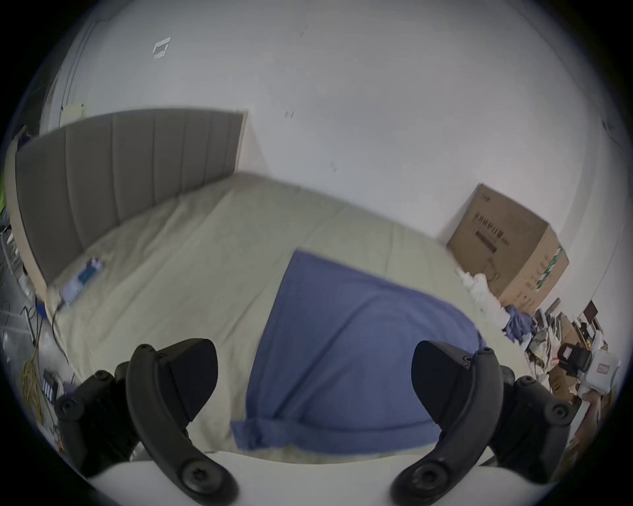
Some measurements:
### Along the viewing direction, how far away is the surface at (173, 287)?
About 0.308 m from the camera.

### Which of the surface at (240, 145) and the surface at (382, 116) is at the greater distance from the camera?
I'd go with the surface at (240, 145).

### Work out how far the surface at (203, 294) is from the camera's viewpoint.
Around 0.324 m.

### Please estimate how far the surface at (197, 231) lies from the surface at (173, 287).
About 0.215 m apart.

